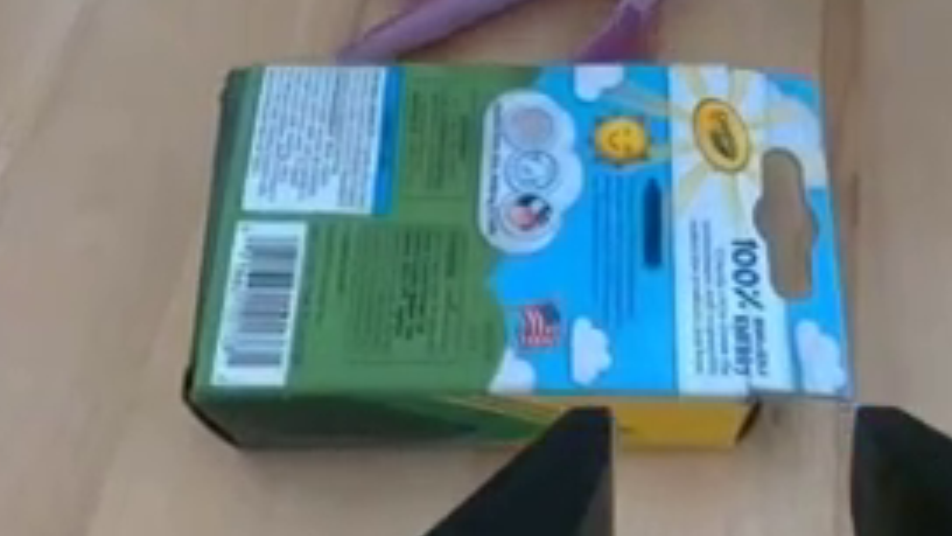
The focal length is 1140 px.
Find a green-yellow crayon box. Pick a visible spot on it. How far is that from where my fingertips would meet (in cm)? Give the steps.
Where the fingertips would meet: pixel (730, 450), depth ≈ 10.9 cm
Green-yellow crayon box: pixel (495, 246), depth ≈ 20.7 cm
Forward = object depth - fingertip depth = 20.7 - 10.9 = 9.8 cm
Right of the fingertips ≈ -3.3 cm
Down from the fingertips ≈ -2.0 cm
Straight-line distance = √(forward² + right² + down²) = √(9.8² + (-3.3)² + (-2.0)²) = 10.5 cm
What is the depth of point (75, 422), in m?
0.220
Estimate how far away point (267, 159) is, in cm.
21.4
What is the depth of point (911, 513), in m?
0.088
